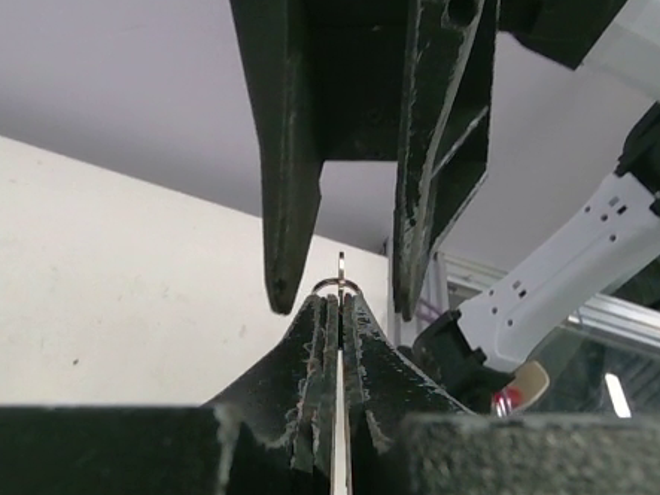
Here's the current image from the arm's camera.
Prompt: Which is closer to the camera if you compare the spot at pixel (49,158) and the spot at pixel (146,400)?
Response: The nearer one is the spot at pixel (146,400).

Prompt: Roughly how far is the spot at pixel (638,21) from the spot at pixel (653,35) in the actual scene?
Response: Around 1.7 centimeters, point to point.

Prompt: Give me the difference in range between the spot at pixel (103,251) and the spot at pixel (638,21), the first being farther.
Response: The spot at pixel (103,251) is 37.2 centimeters farther back.

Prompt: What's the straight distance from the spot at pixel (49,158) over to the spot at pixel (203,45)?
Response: My estimate is 25.0 centimeters.

